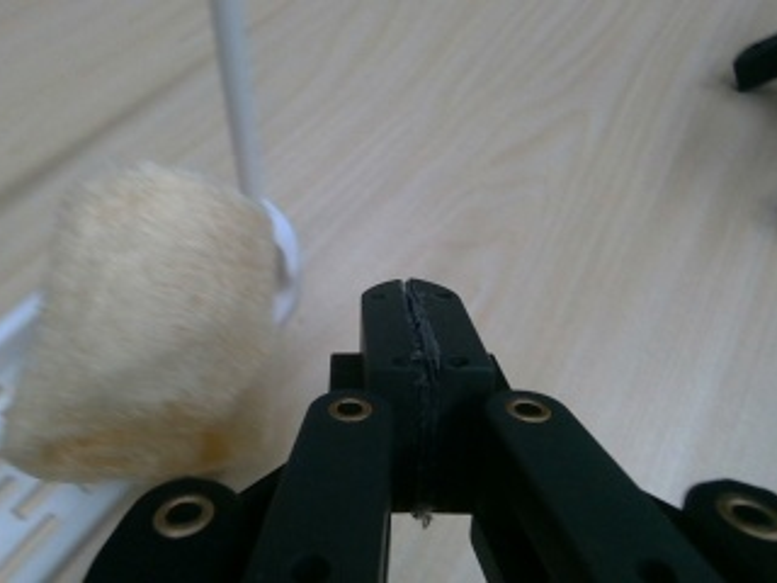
1. If the robot kept only the right half of the image, would the beige fuzzy roll still be visible?
No.
2. To back away from the beige fuzzy roll, should the gripper move toward the left or right side of the image?
Right.
